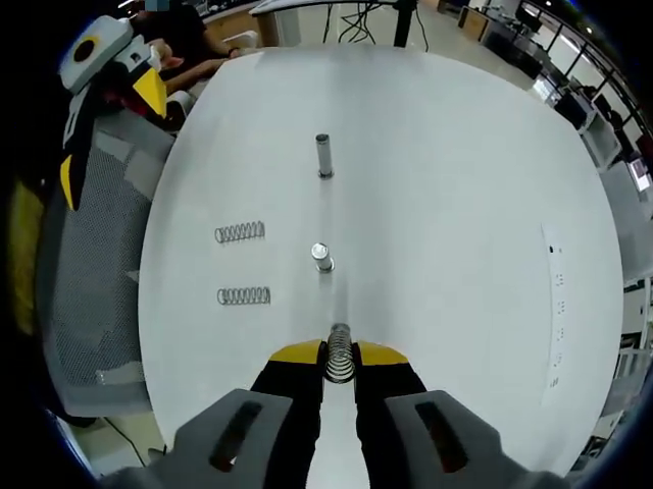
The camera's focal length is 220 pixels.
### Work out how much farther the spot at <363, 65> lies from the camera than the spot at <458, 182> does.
64mm

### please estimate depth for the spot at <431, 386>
167mm

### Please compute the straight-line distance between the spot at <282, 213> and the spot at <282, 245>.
33mm

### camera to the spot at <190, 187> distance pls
226mm

